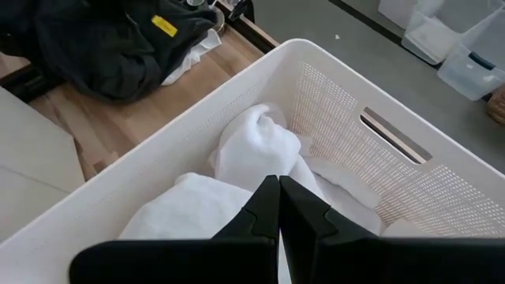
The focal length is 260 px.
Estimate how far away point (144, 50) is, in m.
0.458
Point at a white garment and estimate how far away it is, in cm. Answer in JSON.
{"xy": [211, 42], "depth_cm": 54.9}
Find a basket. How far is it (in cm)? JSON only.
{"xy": [443, 192], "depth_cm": 26.3}
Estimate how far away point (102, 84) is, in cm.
45.3
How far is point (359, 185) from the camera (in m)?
0.312
